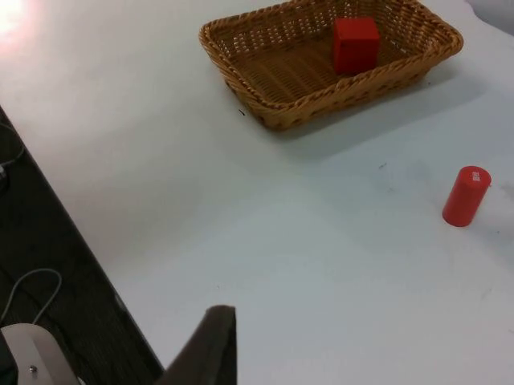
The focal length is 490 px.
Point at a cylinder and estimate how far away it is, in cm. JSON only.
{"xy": [465, 196], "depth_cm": 45.8}
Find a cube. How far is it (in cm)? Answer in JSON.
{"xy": [355, 45], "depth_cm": 59.5}
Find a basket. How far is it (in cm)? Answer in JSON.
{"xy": [273, 108], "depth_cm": 52.2}
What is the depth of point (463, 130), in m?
0.585
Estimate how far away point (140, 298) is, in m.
0.434
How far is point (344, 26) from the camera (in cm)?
60.6
